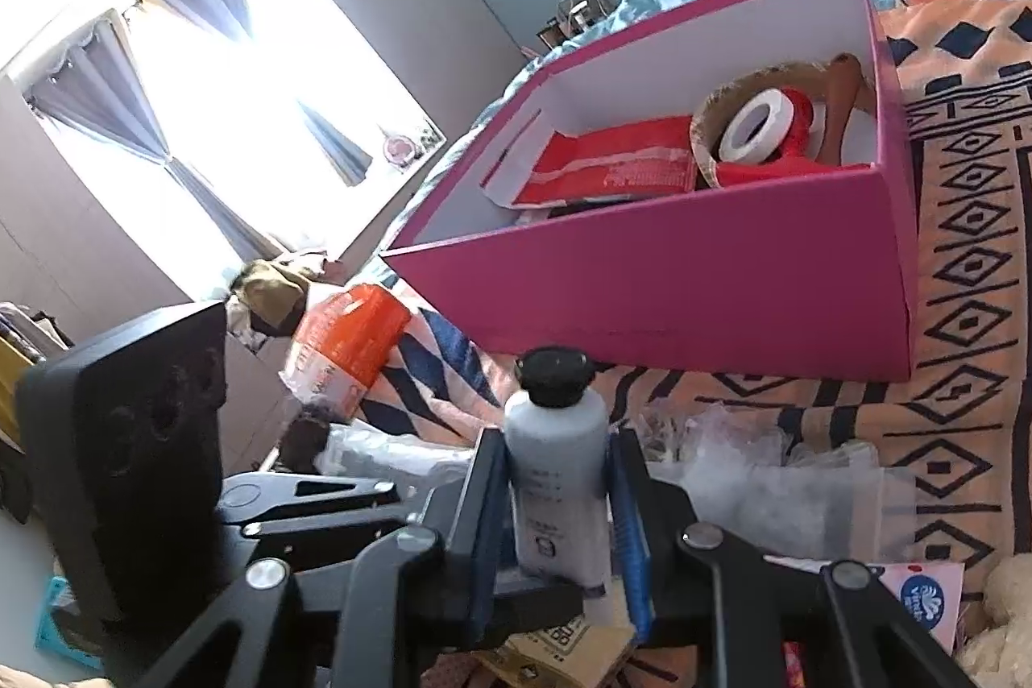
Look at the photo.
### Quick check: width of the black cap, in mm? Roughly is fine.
17 mm

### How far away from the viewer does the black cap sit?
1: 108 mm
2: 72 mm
1

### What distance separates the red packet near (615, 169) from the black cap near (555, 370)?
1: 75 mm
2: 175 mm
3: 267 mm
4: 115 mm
3

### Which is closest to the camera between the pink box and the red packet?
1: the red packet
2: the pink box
2

